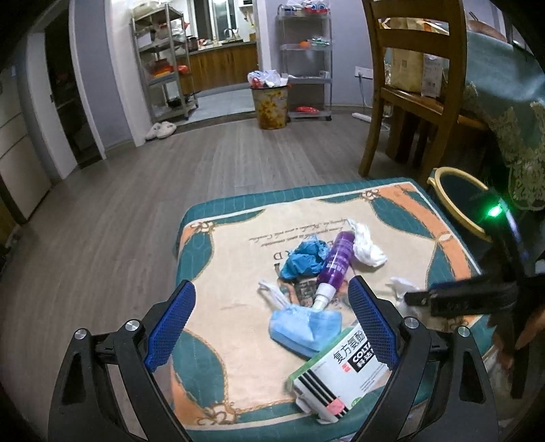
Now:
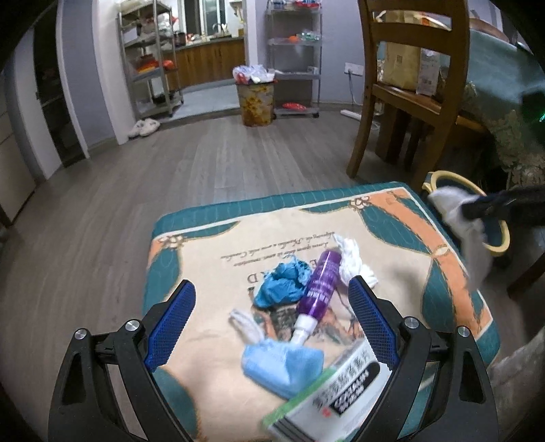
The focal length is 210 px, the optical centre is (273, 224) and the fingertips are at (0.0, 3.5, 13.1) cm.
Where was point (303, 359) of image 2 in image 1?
[324, 318]
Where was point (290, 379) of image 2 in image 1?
[313, 336]
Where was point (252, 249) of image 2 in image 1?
[277, 232]
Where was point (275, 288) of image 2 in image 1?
[299, 260]
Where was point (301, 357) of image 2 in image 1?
[322, 316]
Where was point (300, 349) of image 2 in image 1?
[322, 311]
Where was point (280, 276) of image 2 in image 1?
[303, 252]
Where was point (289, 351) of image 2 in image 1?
[311, 312]
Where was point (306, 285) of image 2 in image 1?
[325, 259]
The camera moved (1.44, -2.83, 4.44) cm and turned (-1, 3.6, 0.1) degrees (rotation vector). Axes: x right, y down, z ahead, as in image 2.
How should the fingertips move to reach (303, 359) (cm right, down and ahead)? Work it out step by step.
Same point in image 1: (324, 318)
Lens distortion: too large to triangulate
Depth by eye ≈ 16.0 cm
Right of the camera ≈ 2.7 cm
Down from the camera ≈ 12.3 cm
Offset = (right, down, depth) − fingertips = (2.7, 12.3, 16.0) − (0.0, 3.5, 13.1) = (2.7, 8.8, 2.9) cm
Between the fingers? no
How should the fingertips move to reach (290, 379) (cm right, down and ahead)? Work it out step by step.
Same point in image 1: (313, 336)
Lens distortion: too large to triangulate
Depth by eye ≈ 15.1 cm
Right of the camera ≈ 1.6 cm
Down from the camera ≈ 14.0 cm
Offset = (right, down, depth) − fingertips = (1.6, 14.0, 15.1) − (0.0, 3.5, 13.1) = (1.6, 10.5, 2.0) cm
Between the fingers? no
